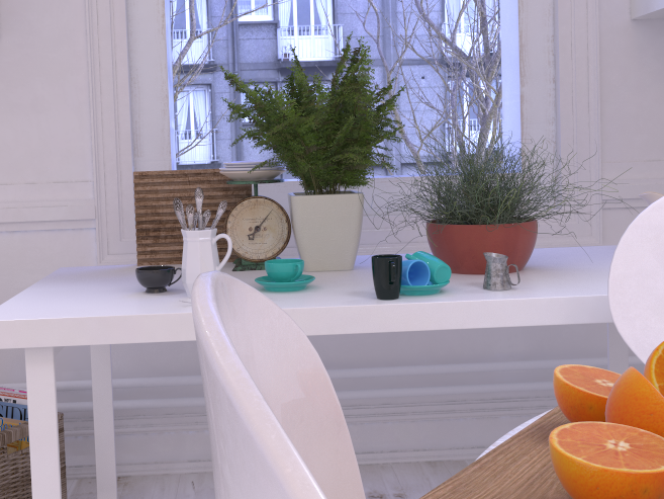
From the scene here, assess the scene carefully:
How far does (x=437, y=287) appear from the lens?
1.66 m

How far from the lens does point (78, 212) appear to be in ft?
8.14

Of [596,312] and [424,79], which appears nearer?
[596,312]

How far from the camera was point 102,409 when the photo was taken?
7.35ft

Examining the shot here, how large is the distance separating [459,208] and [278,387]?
1500 mm

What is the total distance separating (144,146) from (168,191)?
0.37 m

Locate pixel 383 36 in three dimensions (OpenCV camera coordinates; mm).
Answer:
(338, -1394, 5850)

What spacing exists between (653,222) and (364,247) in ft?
4.01

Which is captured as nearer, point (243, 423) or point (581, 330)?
point (243, 423)

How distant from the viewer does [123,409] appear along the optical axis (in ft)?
8.25

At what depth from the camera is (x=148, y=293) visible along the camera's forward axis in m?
1.78

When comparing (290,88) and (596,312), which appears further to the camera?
(290,88)

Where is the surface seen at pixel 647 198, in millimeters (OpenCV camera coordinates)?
(703, -115, 2050)

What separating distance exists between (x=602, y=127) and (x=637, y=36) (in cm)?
28

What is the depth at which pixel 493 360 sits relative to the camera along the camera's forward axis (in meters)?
2.67

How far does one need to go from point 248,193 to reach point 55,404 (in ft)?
2.70

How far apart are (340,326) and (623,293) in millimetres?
466

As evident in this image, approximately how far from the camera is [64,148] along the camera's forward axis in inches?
97.7

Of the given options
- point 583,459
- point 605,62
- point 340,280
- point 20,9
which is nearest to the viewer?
point 583,459

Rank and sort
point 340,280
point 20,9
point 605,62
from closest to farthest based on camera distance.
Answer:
point 340,280 < point 20,9 < point 605,62

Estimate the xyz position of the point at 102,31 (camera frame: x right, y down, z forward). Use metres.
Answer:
(-0.64, -0.61, 2.45)

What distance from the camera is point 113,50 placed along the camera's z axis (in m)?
2.46

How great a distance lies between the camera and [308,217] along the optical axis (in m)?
1.98
